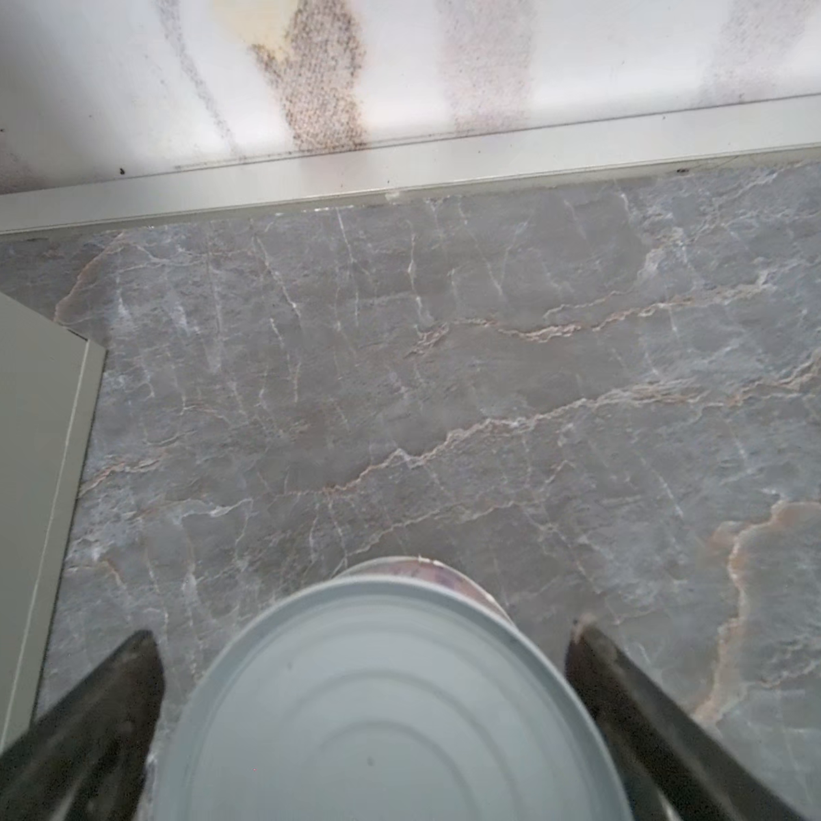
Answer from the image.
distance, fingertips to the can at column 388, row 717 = 1.9 cm
